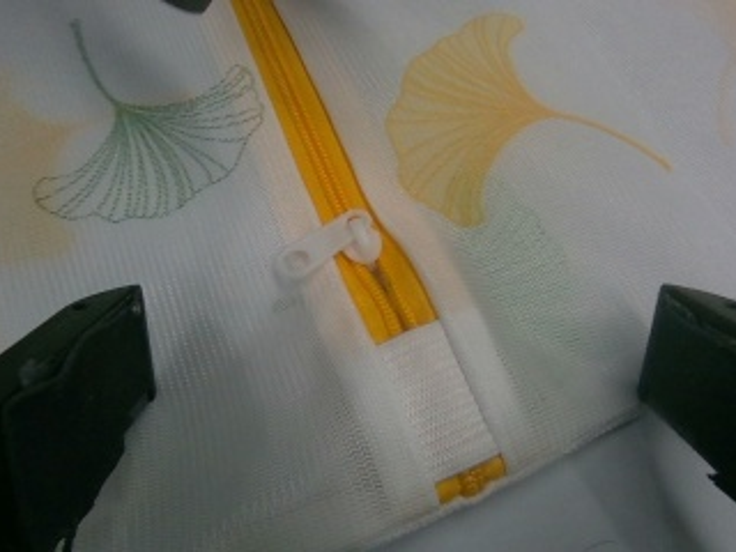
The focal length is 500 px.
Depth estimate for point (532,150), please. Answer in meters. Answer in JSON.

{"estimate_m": 0.119}

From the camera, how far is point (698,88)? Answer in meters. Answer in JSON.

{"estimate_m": 0.127}

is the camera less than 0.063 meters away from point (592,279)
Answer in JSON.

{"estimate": false}

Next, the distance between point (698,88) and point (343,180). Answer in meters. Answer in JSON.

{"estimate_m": 0.092}

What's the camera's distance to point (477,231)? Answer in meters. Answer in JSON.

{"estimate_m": 0.111}

